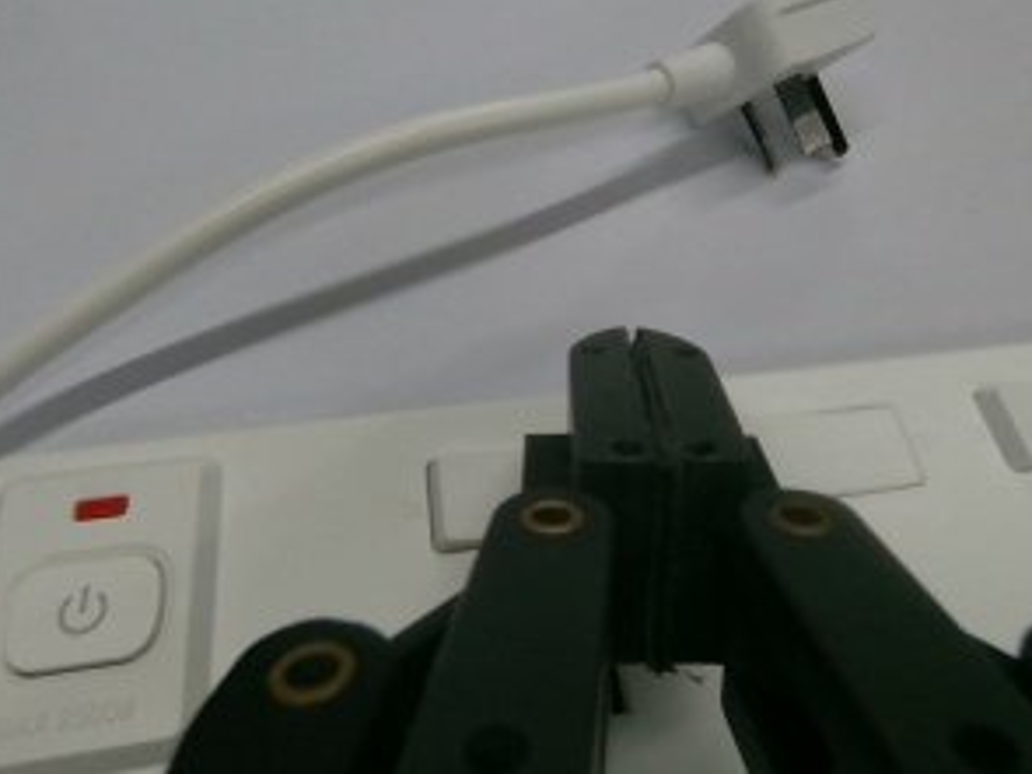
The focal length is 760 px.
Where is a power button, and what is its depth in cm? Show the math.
Position in the image: (85, 604)
Endpoints: (76, 561), (90, 665)
Span in pixels = sqrt((90 - 76)^2 + (665 - 561)^2) = 105 px
True span: about 1.3 cm
Depth = focal length * true span / span in pixels = 760 * 1.3 / 105 = 9.4 cm
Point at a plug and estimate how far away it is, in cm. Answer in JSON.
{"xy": [806, 22], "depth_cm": 15.9}
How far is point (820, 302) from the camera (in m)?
0.162
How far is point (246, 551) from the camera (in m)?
0.102
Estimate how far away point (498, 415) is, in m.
0.116
